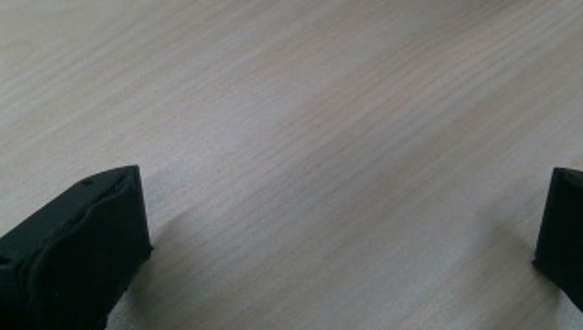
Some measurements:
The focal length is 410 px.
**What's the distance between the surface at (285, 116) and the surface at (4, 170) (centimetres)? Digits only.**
8.0

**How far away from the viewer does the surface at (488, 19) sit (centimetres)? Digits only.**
13.2

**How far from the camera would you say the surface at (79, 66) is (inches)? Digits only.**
5.1

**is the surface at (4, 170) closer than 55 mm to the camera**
No.

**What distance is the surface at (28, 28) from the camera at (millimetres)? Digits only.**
136

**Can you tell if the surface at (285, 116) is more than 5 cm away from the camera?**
Yes.

